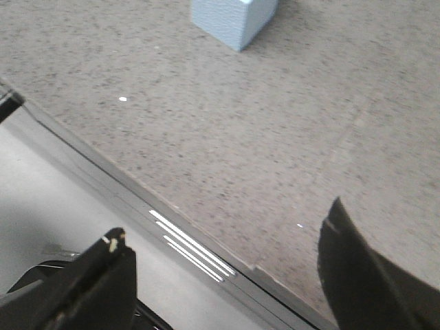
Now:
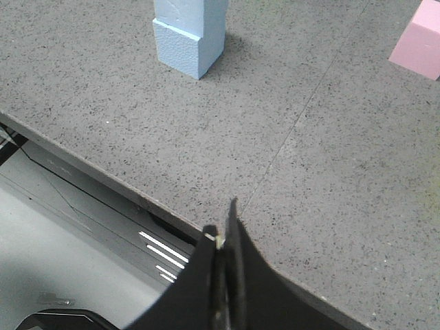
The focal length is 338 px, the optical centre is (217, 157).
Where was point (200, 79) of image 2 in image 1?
[241, 51]
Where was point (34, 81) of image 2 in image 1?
[37, 37]
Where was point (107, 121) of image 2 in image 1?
[123, 97]
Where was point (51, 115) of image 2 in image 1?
[55, 83]
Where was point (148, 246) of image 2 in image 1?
[158, 221]
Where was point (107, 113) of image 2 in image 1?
[123, 87]
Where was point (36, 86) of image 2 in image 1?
[39, 43]
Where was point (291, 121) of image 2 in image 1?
[350, 117]
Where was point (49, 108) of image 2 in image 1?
[53, 75]
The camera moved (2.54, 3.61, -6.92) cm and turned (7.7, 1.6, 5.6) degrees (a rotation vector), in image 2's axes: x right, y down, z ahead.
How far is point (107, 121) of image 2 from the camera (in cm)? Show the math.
Match in image 1: (123, 97)
Lens distortion: small
With the camera's turn undone = (123, 97) rotated by (-7.7, -1.6, -5.6) degrees = (111, 152)
Parallax in y = 152 − 121 = 31 px
Pixels from centre = 152 − 157 = -5 px
Depth = (focal length × move down − pixels from centre × move ahead) / parallax = (338 × 3.61 − (-5) × (-6.92)) / 31 = (1220.18 − 34.6) / 31 = 1185.58 / 31 = 38.2 cm
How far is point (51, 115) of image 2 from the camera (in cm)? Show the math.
Match in image 1: (55, 83)
Lens distortion: small
With the camera's turn undone = (55, 83) rotated by (-7.7, -1.6, -5.6) degrees = (42, 145)
Parallax in y = 145 − 115 = 30 px
Pixels from centre = 145 − 157 = -12 px
Depth = (focal length × move down − pixels from centre × move ahead) / parallax = (338 × 3.61 − (-12) × (-6.92)) / 30 = (1220.18 − 83.04) / 30 = 1137.14 / 30 = 37.9 cm
